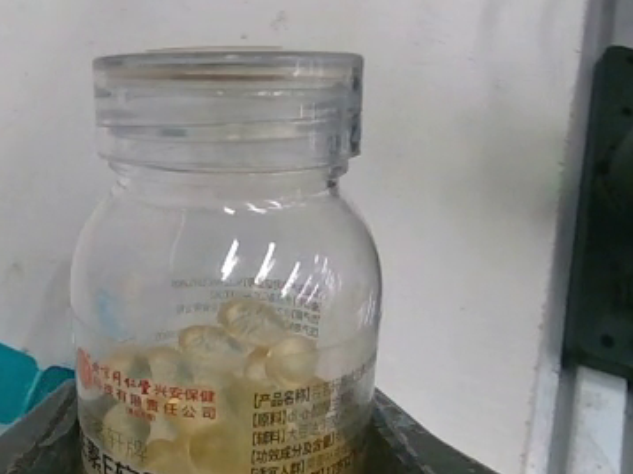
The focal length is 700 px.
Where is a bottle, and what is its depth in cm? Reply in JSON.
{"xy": [223, 289], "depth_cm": 9.4}
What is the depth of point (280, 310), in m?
0.095
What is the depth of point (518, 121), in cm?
36.3
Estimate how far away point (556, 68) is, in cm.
38.0
